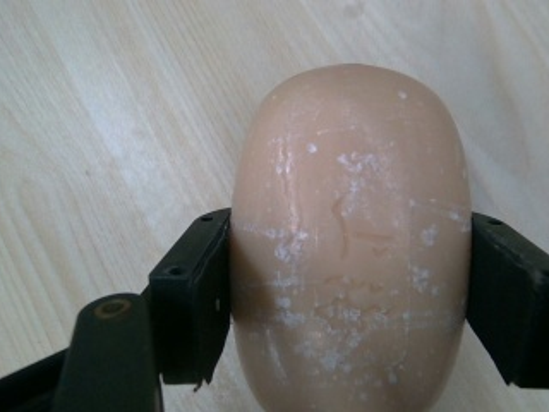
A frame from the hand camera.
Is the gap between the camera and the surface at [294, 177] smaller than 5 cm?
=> no
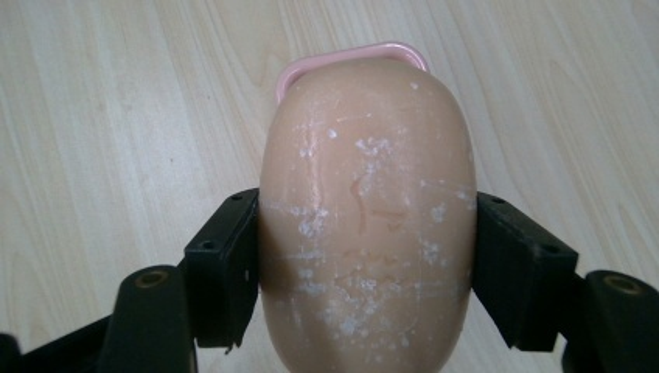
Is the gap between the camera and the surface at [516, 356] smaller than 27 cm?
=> yes
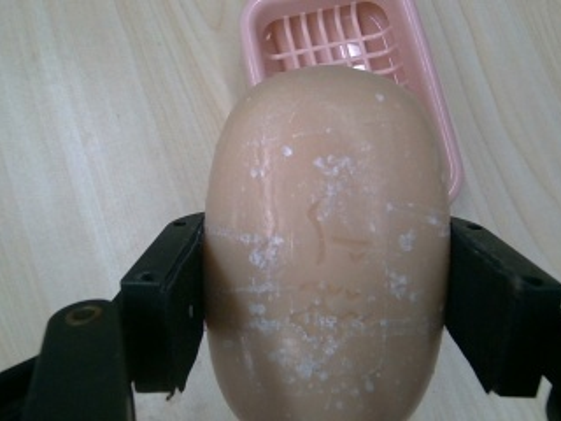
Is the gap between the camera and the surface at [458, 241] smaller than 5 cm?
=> no
